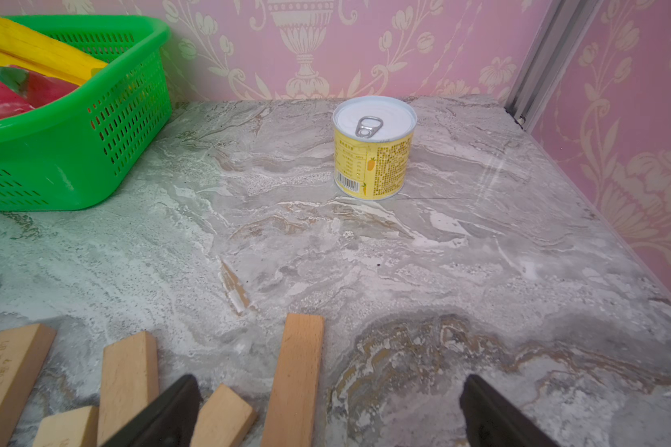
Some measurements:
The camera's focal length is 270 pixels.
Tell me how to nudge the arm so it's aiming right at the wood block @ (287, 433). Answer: left by 20 millimeters, then down by 55 millimeters
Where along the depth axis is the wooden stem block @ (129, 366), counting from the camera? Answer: 158 millimeters
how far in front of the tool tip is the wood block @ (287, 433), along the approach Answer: 18 millimeters
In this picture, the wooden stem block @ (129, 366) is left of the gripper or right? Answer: left
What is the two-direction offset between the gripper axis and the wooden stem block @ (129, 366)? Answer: left by 116 millimeters, then down by 46 millimeters
